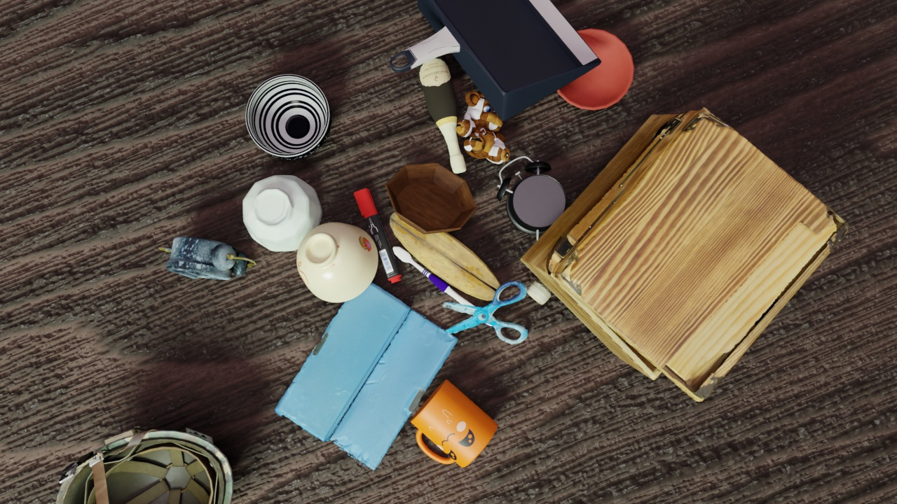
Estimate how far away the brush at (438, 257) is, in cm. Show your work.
Opposite edges: (390, 217), (495, 290)
Real size parallel to the image plane ≈ 18.6 cm
Size in pixels = √((495 − 390)² + (290 − 217)²) = 128 px
Focal length ≈ 640 px
Distance = focal length × real size ÷ size in pixels = 640 × 18.6 ÷ 128 = 93.0 cm
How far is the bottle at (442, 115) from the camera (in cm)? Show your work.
Opposite edges: (429, 60), (463, 172)
Real size parallel to the image plane ≈ 17.3 cm
Size in pixels = √((463 − 429)² + (172 − 60)²) = 117 px
Distance = focal length × real size ÷ size in pixels = 640 × 17.3 ÷ 117 = 94.6 cm
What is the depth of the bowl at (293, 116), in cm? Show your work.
Opposite edges: (245, 116), (330, 116)
Real size parallel to the image plane ≈ 12.6 cm
Size in pixels = 330 − 245 = 85 px
Distance = focal length × real size ÷ size in pixels = 640 × 12.6 ÷ 85 = 94.9 cm
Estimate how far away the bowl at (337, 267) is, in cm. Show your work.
Opposite edges: (295, 261), (379, 261)
Real size parallel to the image plane ≈ 11.7 cm
Size in pixels = 379 − 295 = 84 px
Distance = focal length × real size ÷ size in pixels = 640 × 11.7 ÷ 84 = 89.1 cm
